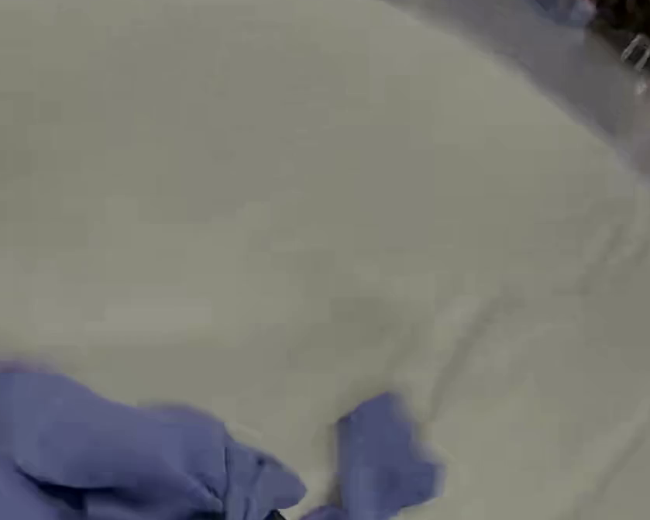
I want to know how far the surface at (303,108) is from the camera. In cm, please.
52.0 cm.

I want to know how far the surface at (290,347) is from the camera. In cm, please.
33.1 cm.

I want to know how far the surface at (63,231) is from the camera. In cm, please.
31.8 cm.

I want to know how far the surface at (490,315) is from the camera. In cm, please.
42.1 cm.

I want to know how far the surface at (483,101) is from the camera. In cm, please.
72.7 cm.

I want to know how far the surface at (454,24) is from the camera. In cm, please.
293.2 cm.

